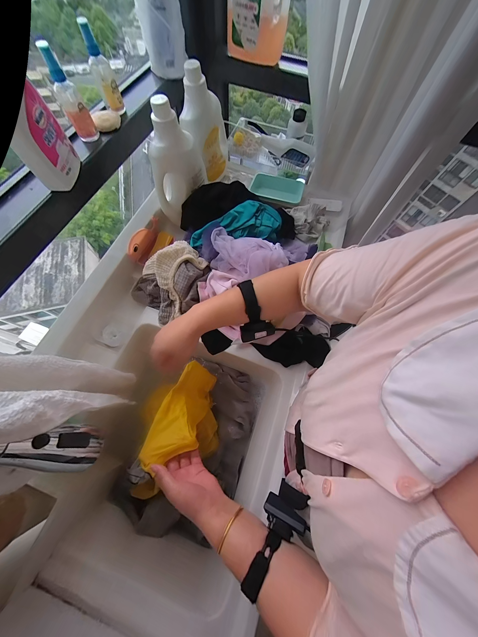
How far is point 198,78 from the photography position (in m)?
0.51

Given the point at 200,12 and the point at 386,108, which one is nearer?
the point at 200,12

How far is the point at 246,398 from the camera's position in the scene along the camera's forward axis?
62.1cm

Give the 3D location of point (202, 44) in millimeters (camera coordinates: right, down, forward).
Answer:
(-109, -829, 636)

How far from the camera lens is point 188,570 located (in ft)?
1.49

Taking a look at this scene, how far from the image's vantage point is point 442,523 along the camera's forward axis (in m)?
0.14

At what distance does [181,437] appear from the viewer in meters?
0.45

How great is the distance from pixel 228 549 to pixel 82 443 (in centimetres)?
27.9

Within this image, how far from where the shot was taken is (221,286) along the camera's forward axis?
515 mm

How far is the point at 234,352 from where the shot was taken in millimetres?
549

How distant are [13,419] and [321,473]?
12.60 inches

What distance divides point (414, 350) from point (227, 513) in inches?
15.21

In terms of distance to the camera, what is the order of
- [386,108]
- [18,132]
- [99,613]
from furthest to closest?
[386,108] → [99,613] → [18,132]

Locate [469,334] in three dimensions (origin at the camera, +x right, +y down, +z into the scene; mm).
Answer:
(168, 12, 153)

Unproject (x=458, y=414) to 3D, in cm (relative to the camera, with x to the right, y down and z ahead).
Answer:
(14.6, 6.4, 14.0)

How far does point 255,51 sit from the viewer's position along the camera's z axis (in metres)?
0.60

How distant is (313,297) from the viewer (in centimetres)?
34.8

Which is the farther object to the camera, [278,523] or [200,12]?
[200,12]

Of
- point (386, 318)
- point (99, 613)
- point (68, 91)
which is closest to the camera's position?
point (386, 318)

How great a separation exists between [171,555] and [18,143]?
2.749ft

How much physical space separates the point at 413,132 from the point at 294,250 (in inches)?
16.24

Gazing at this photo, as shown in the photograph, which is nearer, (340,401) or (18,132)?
(340,401)

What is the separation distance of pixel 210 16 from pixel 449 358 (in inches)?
39.27
